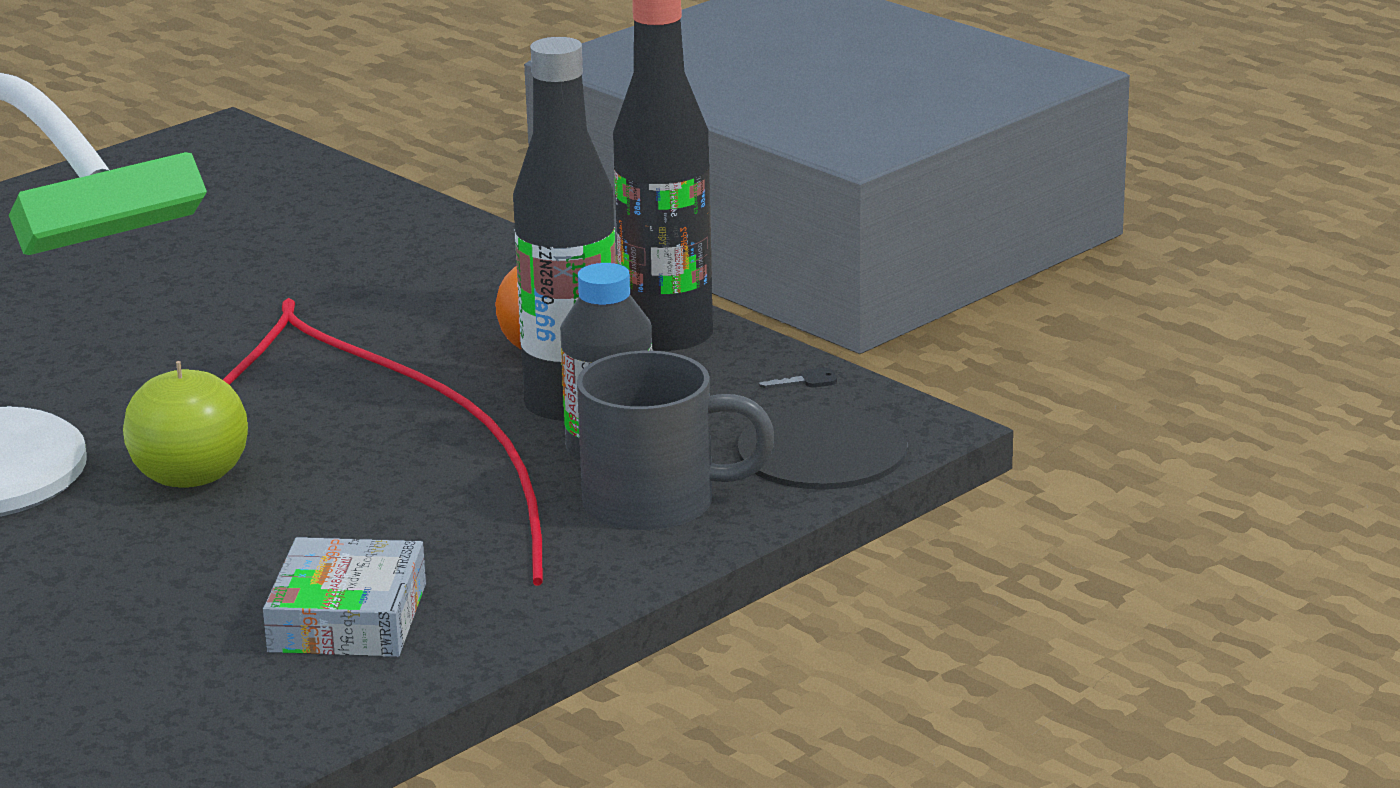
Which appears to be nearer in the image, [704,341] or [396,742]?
[396,742]

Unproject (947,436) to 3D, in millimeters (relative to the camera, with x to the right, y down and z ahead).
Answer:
(149, 26, 1787)

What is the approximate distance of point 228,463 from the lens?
173.4cm

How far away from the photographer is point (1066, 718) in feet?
8.725

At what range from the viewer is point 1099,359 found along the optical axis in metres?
3.314

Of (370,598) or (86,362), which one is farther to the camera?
(86,362)

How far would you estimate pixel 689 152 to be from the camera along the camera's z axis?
1.848 metres

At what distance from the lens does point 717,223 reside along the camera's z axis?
3440mm

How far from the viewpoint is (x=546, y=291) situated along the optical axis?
178.0 cm

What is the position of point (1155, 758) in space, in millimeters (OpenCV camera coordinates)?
(398, 318, 2599)

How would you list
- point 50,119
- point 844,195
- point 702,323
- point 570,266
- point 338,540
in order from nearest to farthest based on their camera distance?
1. point 50,119
2. point 338,540
3. point 570,266
4. point 702,323
5. point 844,195

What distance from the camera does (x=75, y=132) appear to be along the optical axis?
1.473 metres

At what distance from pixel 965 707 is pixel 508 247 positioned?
2.692 feet

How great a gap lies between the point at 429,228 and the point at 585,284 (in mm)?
384

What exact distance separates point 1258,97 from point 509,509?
2.513 m

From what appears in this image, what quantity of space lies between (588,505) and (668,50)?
304 mm

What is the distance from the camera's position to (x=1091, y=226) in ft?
11.702
